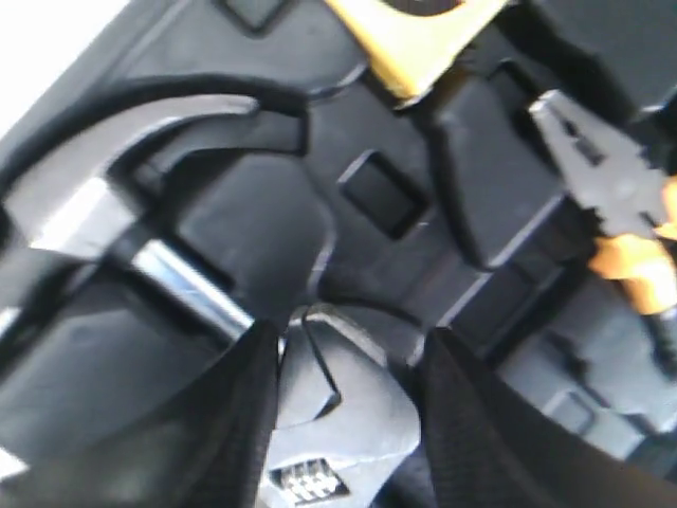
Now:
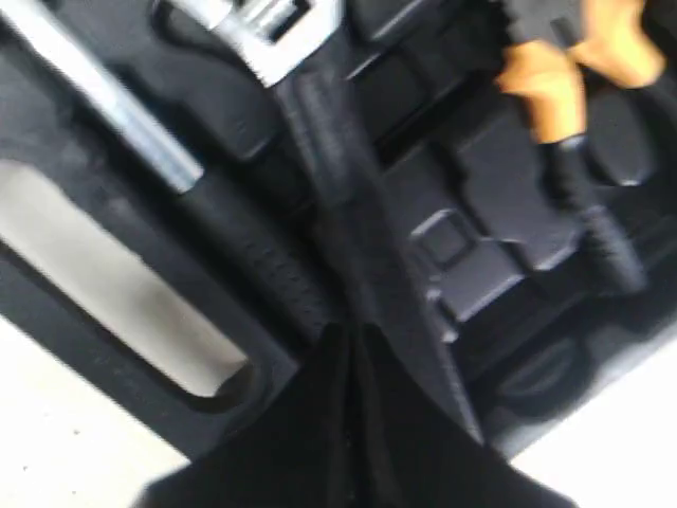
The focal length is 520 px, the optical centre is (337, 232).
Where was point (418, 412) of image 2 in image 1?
on the gripper
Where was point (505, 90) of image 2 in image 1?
[605, 277]
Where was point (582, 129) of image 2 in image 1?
out of view
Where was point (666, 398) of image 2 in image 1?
out of view
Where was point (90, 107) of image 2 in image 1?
hidden
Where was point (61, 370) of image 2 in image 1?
out of view
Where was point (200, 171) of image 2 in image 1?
hidden
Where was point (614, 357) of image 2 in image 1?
out of view
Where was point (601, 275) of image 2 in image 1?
out of view
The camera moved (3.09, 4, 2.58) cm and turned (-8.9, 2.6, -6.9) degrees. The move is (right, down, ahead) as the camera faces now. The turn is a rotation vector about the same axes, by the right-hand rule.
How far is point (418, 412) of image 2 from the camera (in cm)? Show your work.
Same point in image 1: it moves with the camera, so can't triangulate
Estimated depth ≈ 7.9 cm
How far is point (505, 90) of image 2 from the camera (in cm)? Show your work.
Same point in image 1: (605, 277)
Lens distortion: small
Corrected for the turn = (605, 277) rotated by (8.9, -2.6, 6.9) degrees = (572, 226)
Disparity in y = 226 − 90 = 136 px
Pixels from centre = 226 − 232 = -6 px
Depth = (focal length × move down − pixels from centre × move ahead) / disparity = (520 × 4 − (-6) × 2.58) / 136 = (2080 − (-15.48)) / 136 = 2095.48 / 136 = 15.4 cm
